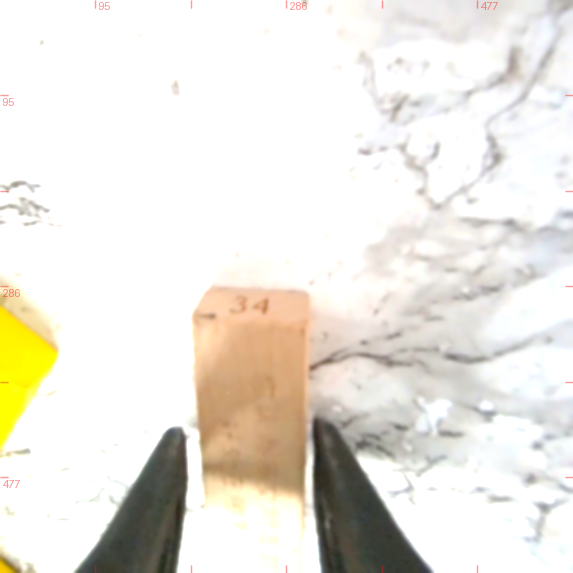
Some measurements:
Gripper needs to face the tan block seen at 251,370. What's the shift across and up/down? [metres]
0.002 meters to the right, 0.032 meters up

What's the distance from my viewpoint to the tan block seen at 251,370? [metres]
0.075 meters

